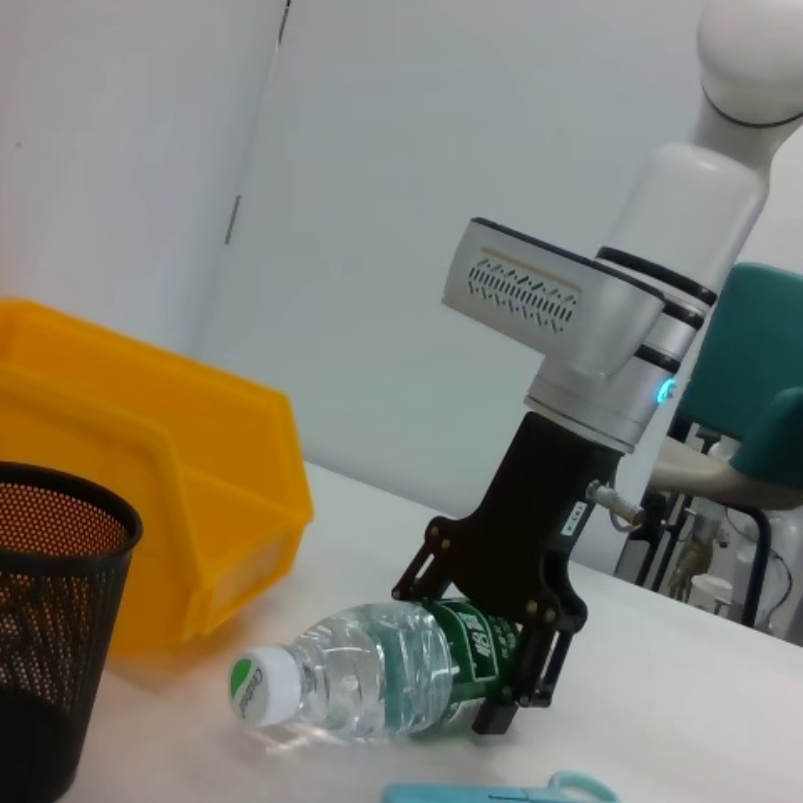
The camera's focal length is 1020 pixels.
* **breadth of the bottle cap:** 3.2 centimeters
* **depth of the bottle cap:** 43.5 centimeters
